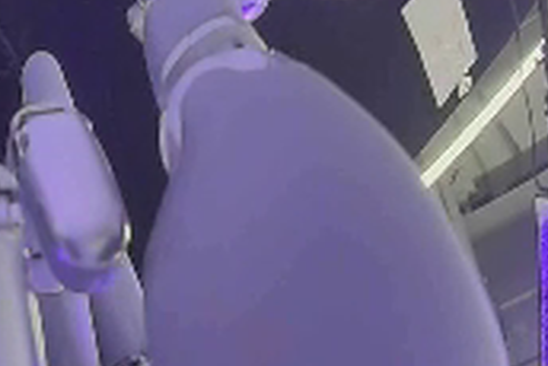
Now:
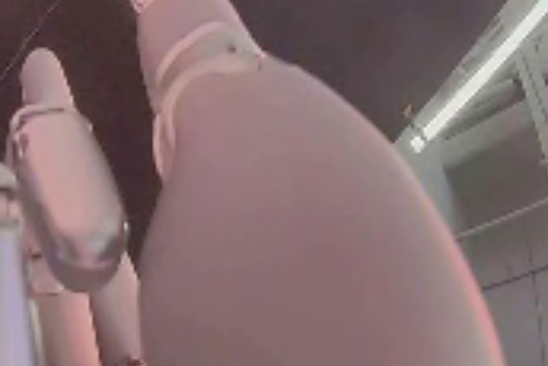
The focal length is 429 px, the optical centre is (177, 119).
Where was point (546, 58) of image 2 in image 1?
[462, 189]
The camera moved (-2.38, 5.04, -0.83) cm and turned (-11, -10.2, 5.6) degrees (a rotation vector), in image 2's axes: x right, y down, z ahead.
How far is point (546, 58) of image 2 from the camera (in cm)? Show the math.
Match in image 1: (462, 189)
Lens distortion: too large to triangulate
Depth ~ 224.6 cm
